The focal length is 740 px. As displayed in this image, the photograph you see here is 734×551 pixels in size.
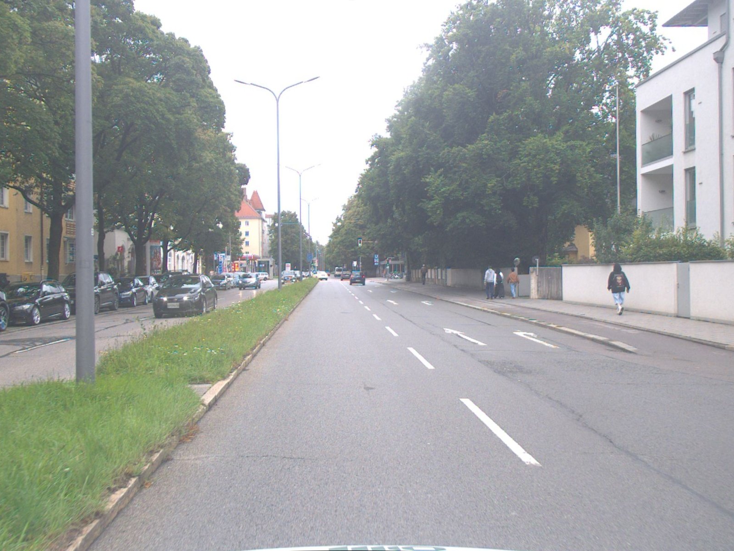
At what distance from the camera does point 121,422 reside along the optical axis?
18.7 feet

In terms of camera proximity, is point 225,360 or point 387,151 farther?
point 387,151

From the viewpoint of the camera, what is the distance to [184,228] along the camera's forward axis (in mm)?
56286

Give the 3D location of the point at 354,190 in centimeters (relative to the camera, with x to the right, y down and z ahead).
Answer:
(-94, -622, 5693)

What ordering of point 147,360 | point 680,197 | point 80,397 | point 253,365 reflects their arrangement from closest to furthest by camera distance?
point 80,397 → point 147,360 → point 253,365 → point 680,197

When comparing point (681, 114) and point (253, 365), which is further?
point (681, 114)

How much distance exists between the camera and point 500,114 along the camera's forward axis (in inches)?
1777

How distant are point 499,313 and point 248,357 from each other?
18.3 meters

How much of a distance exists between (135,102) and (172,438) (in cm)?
2611

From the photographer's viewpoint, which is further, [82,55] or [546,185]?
[546,185]

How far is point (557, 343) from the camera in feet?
56.1

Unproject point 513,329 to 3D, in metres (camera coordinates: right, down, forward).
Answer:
(4.08, 1.44, 20.75)

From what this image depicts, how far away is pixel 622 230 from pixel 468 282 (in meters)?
28.8

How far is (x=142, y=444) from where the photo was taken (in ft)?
17.9

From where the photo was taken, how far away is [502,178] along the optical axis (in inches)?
1671

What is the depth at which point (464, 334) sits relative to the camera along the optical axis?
62.0 ft

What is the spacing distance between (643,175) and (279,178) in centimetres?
1689

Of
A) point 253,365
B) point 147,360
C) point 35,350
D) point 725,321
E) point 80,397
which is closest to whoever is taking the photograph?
point 80,397

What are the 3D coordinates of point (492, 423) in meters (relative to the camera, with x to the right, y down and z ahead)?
(1.30, 1.46, 7.74)

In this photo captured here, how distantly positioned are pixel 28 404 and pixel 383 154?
159 feet

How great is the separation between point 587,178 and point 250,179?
44.4m

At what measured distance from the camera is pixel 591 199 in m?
42.1

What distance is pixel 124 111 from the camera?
29542mm
